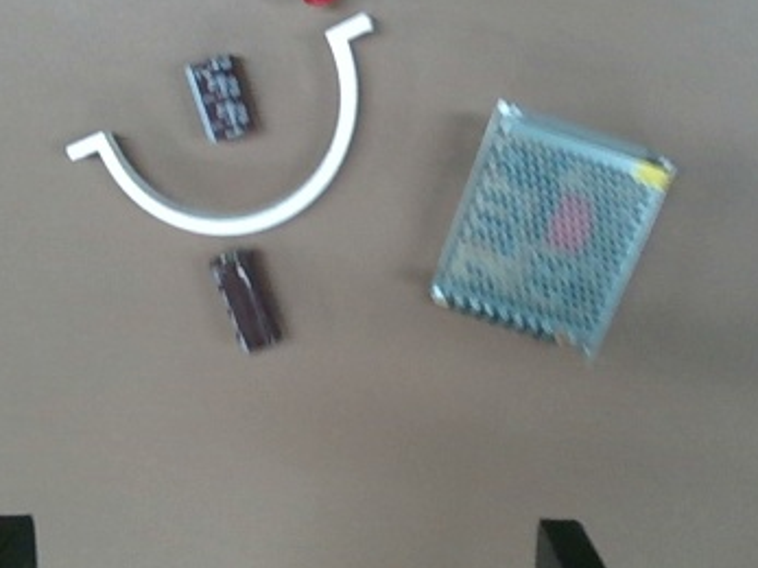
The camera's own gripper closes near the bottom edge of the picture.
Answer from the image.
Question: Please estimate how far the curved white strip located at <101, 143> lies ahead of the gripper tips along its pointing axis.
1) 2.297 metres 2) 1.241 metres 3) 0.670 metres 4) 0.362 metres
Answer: 4) 0.362 metres

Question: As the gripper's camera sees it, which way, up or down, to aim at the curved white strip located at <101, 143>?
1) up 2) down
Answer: 1) up

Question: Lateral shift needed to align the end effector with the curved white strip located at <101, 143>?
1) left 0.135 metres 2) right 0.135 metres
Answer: 1) left 0.135 metres

